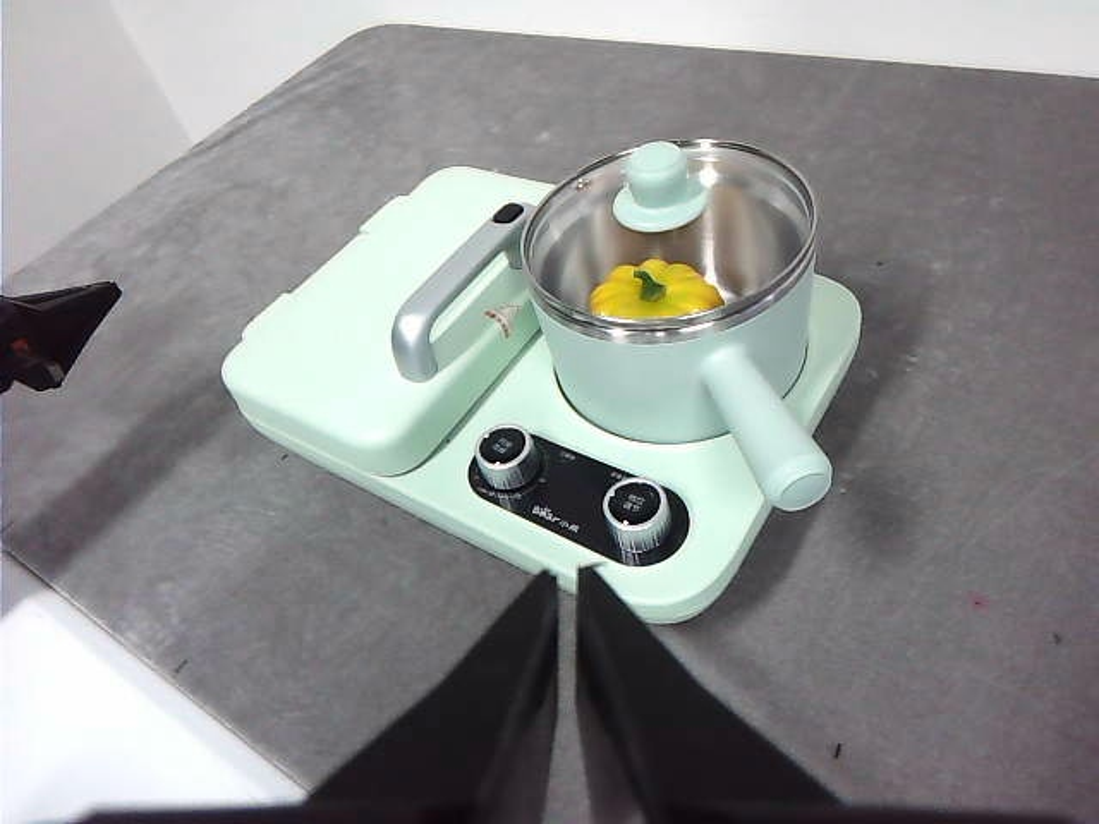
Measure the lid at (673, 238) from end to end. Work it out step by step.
Real size: about 14.9 cm
Endpoints: (531, 276), (812, 202)
Size in pixels = sqrt((812 - 531)^2 + (276 - 202)^2) = 291 px
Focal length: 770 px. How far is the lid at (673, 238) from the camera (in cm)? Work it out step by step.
Distance = focal length * real size / size in pixels = 770 * 14.9 / 291 = 39.4 cm
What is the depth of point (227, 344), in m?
0.660
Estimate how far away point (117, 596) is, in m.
0.506
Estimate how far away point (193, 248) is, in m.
0.773
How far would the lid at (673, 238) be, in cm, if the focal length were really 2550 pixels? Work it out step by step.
Distance = focal length * real size / size in pixels = 2550 * 14.9 / 291 = 130.6 cm
